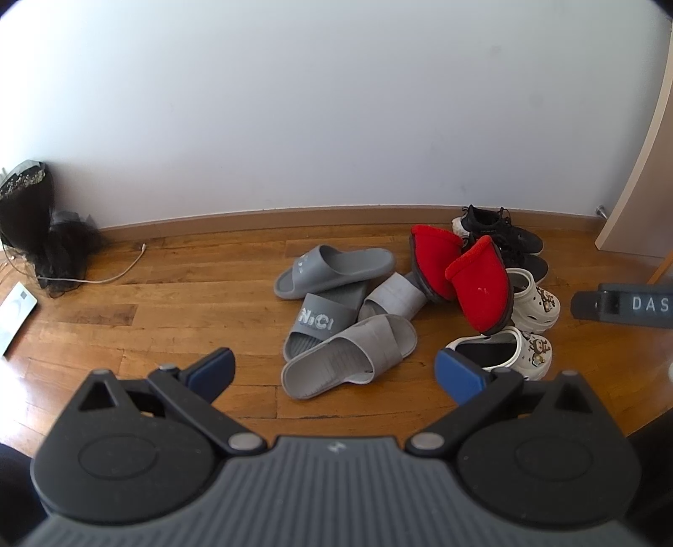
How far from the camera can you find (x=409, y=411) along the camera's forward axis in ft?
1.590

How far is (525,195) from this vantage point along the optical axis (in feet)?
2.663

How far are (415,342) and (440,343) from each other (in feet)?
0.176

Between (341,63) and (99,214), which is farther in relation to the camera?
(99,214)

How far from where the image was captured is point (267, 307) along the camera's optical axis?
634 mm

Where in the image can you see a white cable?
[108, 280]

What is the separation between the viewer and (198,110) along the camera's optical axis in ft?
2.061

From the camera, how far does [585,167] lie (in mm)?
725

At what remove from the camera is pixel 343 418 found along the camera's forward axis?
0.480m

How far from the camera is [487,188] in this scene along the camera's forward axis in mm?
803

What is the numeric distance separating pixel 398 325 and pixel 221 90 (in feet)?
2.126

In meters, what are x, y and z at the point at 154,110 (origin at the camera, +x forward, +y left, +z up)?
(0.609, 0.465, 0.413)

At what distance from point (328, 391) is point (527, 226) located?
766mm

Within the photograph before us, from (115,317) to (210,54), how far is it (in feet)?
2.145

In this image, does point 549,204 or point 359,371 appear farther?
point 549,204

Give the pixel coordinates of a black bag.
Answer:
(30, 227)

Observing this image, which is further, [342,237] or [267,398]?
[342,237]

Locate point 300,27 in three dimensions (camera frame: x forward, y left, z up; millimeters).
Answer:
(519, 85, 534)

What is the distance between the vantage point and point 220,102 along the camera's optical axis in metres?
0.624
